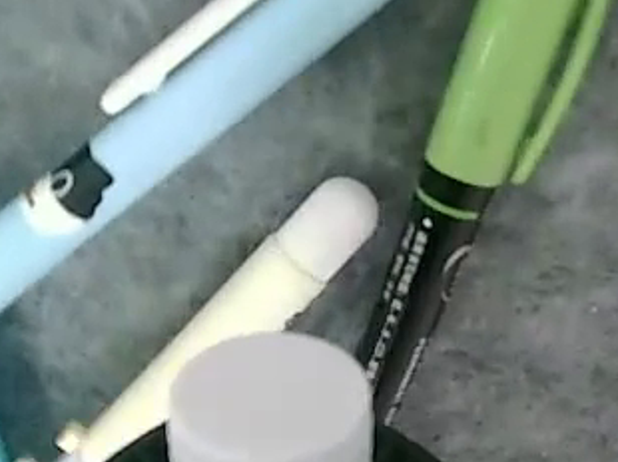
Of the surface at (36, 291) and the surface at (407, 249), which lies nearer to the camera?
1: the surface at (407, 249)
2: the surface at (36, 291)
1
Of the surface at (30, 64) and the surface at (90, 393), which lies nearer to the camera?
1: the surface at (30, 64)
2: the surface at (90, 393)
1
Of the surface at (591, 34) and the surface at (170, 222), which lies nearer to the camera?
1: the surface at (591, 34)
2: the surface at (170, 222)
1
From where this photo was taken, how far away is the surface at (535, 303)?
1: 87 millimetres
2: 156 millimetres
2
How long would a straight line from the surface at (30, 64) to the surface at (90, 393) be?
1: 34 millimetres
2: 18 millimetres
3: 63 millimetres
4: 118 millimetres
3
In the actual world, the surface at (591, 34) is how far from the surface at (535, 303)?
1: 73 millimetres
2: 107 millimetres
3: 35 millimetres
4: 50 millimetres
4
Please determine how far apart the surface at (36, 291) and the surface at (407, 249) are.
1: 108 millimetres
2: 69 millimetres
2
